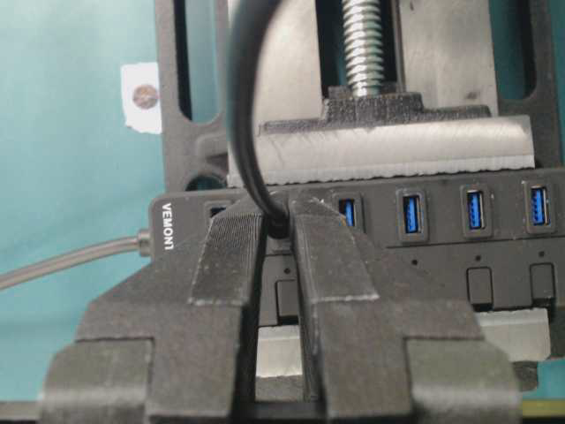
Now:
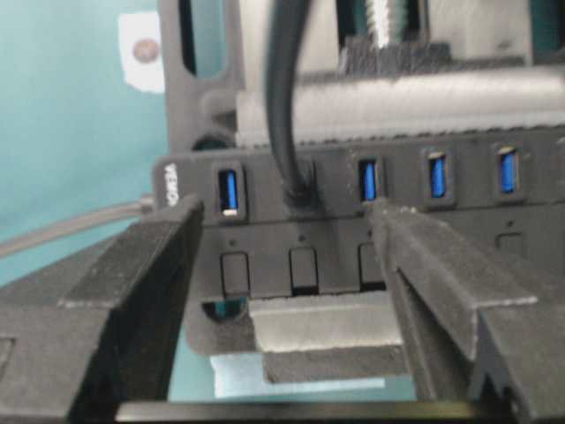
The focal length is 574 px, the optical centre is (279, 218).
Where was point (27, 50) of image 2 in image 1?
[35, 96]
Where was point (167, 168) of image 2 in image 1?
[163, 205]
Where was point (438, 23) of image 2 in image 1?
[412, 76]
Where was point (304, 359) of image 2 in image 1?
[289, 384]
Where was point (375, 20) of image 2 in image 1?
[354, 74]
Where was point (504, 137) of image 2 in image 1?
[472, 179]
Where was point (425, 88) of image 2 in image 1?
[399, 135]
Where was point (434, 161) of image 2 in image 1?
[408, 200]
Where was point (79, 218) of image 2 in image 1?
[80, 251]
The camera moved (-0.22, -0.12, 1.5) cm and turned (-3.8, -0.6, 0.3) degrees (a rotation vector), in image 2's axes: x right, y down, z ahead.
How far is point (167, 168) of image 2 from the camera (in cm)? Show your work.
In image 1: (163, 205)
Lens distortion: small
Corrected for the turn = (163, 205) rotated by (3.8, 0.6, -0.3) degrees = (169, 167)
Disparity in x = 169 - 167 = 2 px, too small to triangulate
Depth: about 17.1 cm
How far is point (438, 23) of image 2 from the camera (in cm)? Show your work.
In image 1: (412, 76)
Lens distortion: small
Corrected for the turn = (412, 76) rotated by (3.8, 0.6, -0.3) degrees = (420, 34)
Disparity in x = 420 - 438 = -18 px
Pixels from centre = 420 - 279 = 141 px
Depth = (focal length * move right - pixels from centre * move ahead) / disparity = (574 * (-0.22) - 141 * 1.5) / (-18) = (-126.28 - 211.5) / (-18) = -337.78 / (-18) = 18.8 cm
